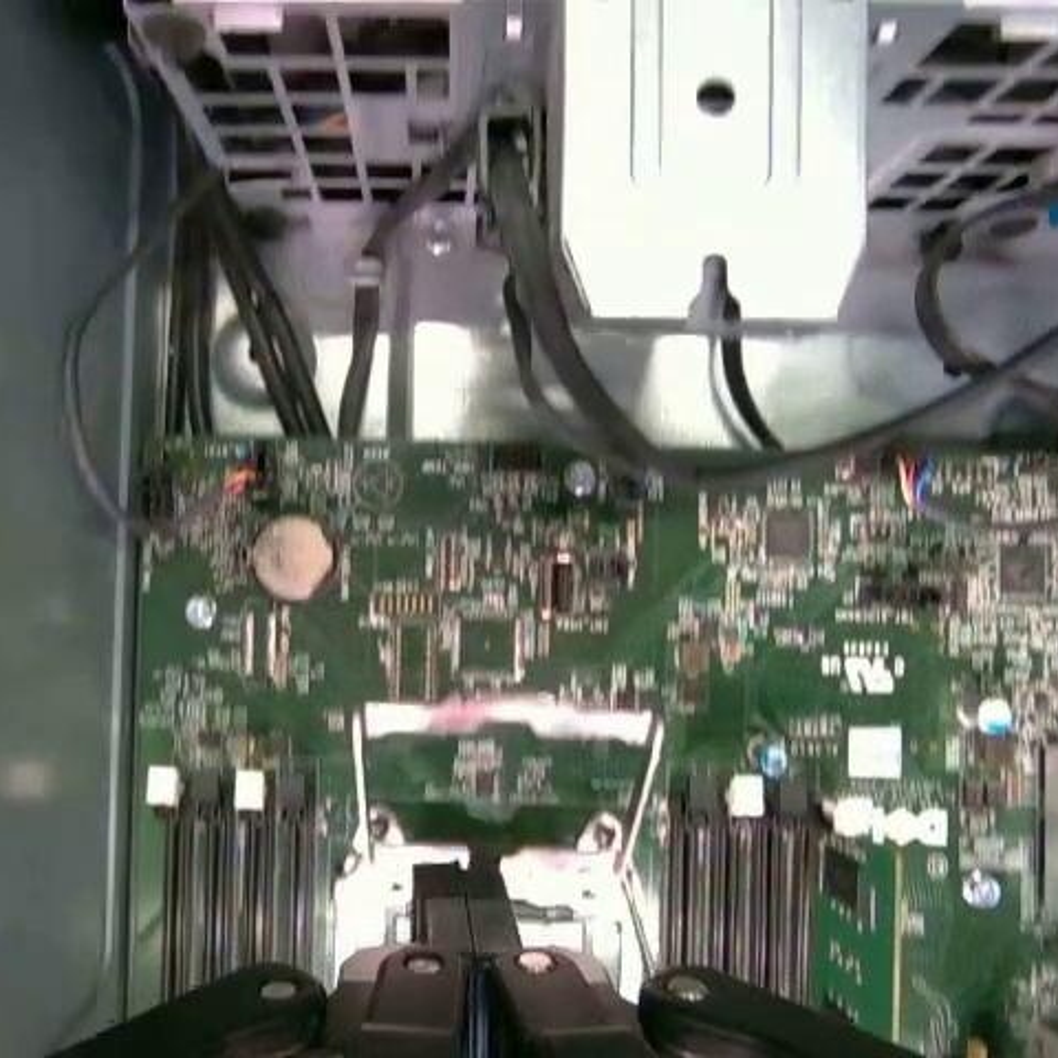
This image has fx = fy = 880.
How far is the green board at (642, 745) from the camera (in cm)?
21.9
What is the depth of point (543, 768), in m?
0.217
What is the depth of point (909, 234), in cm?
23.2
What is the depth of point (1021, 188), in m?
0.207
